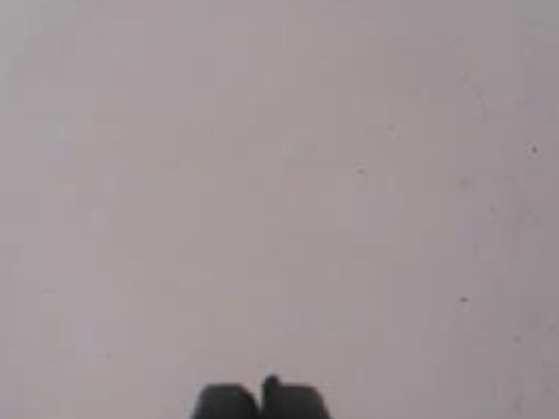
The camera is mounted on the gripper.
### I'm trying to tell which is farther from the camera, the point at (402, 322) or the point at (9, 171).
The point at (9, 171)

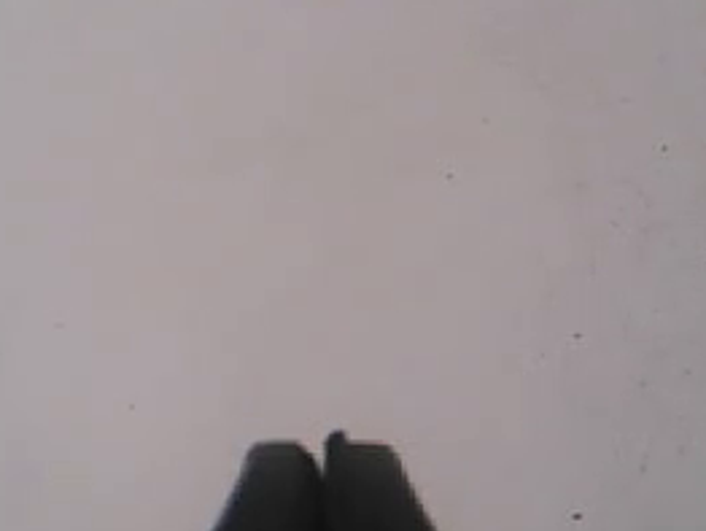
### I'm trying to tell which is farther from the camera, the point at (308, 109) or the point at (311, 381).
The point at (308, 109)

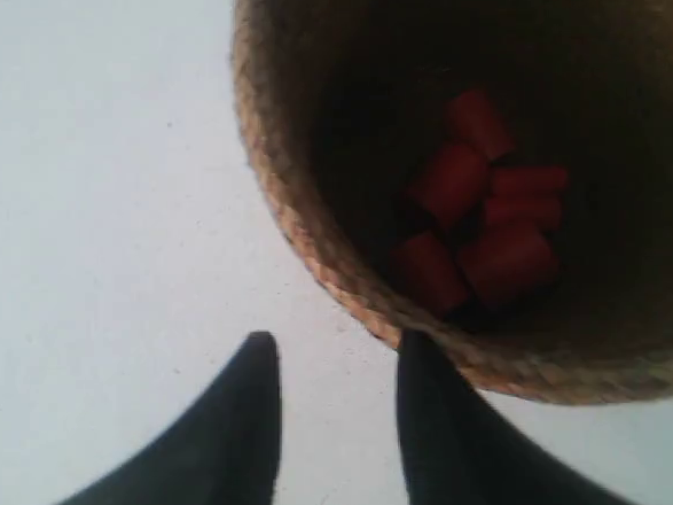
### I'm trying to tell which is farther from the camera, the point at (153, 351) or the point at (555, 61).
The point at (153, 351)

